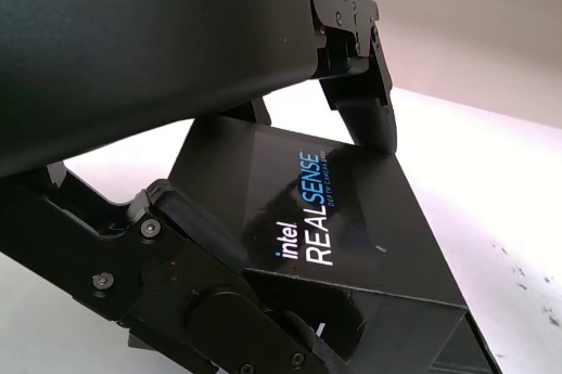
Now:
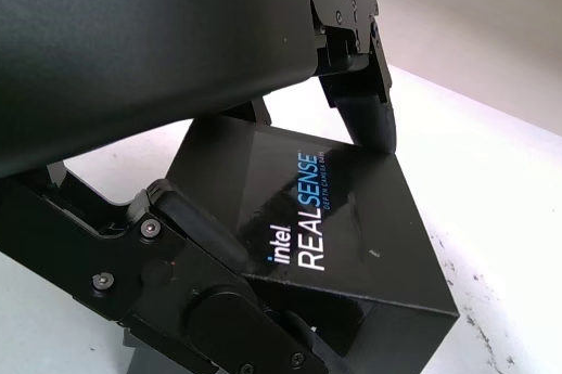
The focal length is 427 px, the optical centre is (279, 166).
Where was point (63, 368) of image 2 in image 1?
out of view
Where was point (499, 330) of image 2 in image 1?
out of view
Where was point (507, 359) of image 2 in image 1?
out of view
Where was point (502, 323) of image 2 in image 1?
out of view
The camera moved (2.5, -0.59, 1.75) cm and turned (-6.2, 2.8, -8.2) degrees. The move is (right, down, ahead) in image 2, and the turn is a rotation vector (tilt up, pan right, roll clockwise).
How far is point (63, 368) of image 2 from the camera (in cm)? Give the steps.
Match in image 1: out of view, so can't triangulate
Depth ≈ 13.6 cm
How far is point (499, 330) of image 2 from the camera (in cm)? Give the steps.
Match in image 1: out of view, so can't triangulate
Depth ≈ 26.3 cm
